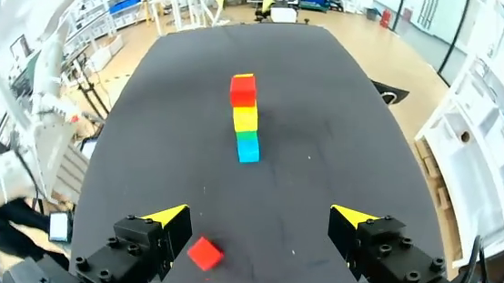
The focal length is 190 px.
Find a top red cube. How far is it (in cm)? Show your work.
Location: (244, 90)
Edges: (230, 90), (256, 90)
Size in pixels = 256 − 230 = 26 px
Physical size ≈ 3.0 cm
Depth = focal length × physical size / size in pixels = 190 × 3.0 / 26 = 21.9 cm
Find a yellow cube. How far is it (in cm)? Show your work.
Location: (246, 119)
Edges: (233, 119), (257, 116)
Size in pixels = √((257 − 233)² + (119 − 116)²) = 24 px
Physical size ≈ 3.2 cm
Depth = focal length × physical size / size in pixels = 190 × 3.2 / 24 = 25.3 cm
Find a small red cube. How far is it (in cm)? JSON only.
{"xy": [203, 252], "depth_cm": 18.9}
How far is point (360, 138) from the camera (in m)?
0.335
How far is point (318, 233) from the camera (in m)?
0.235
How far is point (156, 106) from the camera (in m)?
0.370
